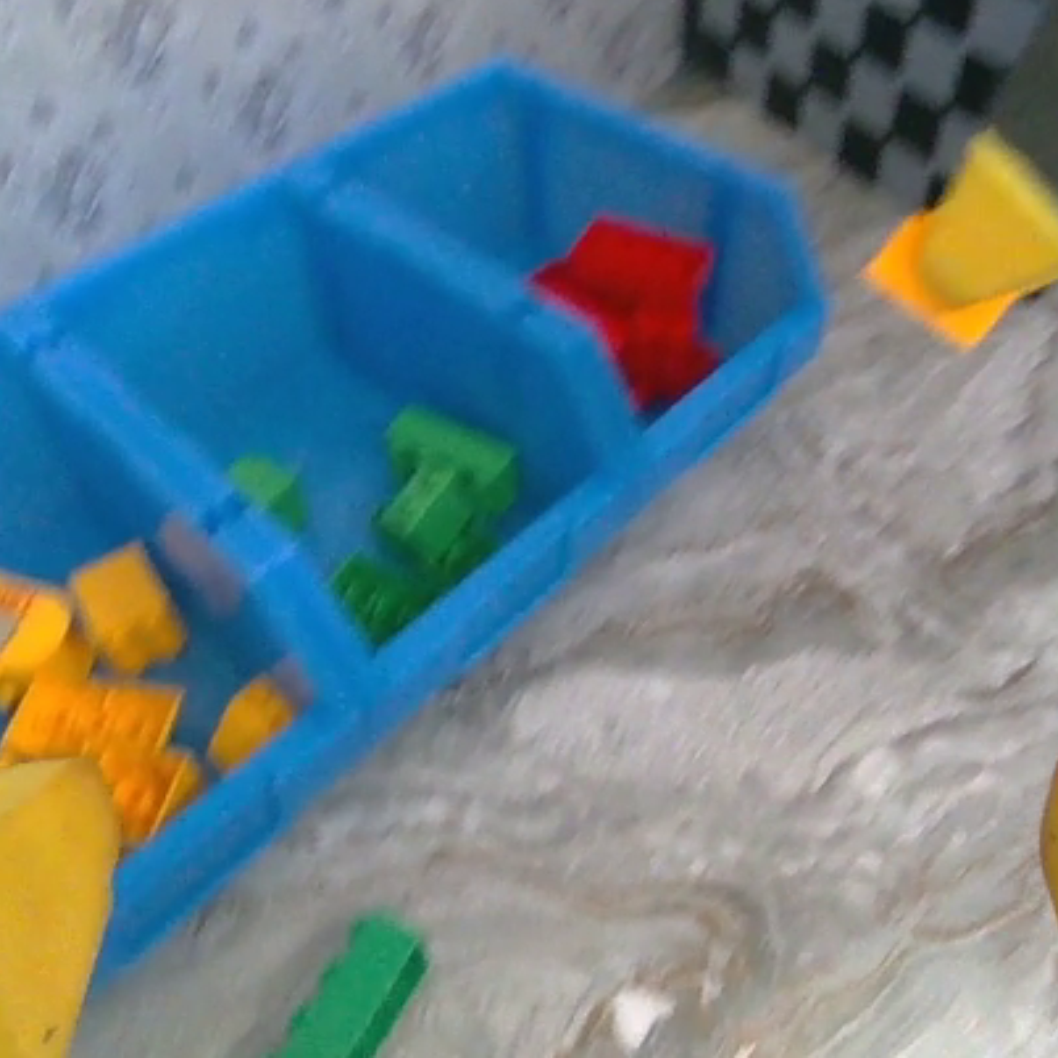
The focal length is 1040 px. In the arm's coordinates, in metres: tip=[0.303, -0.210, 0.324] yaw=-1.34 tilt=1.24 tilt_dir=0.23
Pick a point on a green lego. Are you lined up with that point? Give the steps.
Green lego: at (353, 993)
Where the gripper would land if lowered straight down: below the picture
Error right in the picture ~ -0.077 m
Error up in the picture ~ 0.067 m
Picture right, in the arm's axes = (cos(yaw), sin(yaw)) = (cos(-1.34), sin(-1.34)) = (0.229, -0.973)
Picture up, in the arm's axes = (-sin(yaw), cos(yaw)) = (0.973, 0.229)
Move = error right * picture right + error up * picture up = -0.077 * (0.229, -0.973) + 0.067 * (0.973, 0.229) = (0.048, 0.090) m
Goal = tip + move = (0.303, -0.210) + (0.048, 0.090) = (0.351, -0.120) m
Length of the move = sqrt(0.048**2 + 0.090**2) = 0.102 m
Lined up (within 0.02 m)? 0.102 >= 0.02, so no
